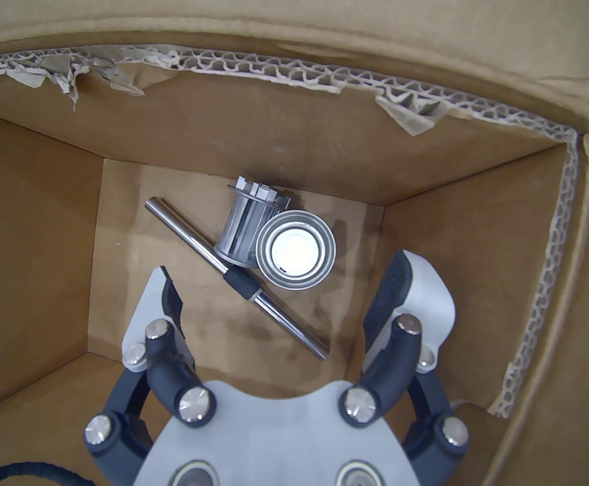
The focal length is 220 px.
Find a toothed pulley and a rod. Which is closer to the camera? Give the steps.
Toothed pulley: at (242, 227), depth ≈ 17.7 cm
Rod: at (295, 329), depth ≈ 20.8 cm
Comparison: 17.7 < 20.8
Closer: toothed pulley
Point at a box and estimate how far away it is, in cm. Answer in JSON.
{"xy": [276, 152], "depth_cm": 12.3}
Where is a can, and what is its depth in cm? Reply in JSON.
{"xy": [295, 251], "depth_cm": 11.4}
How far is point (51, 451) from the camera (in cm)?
13.5
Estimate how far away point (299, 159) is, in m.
0.127
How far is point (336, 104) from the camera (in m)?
0.069
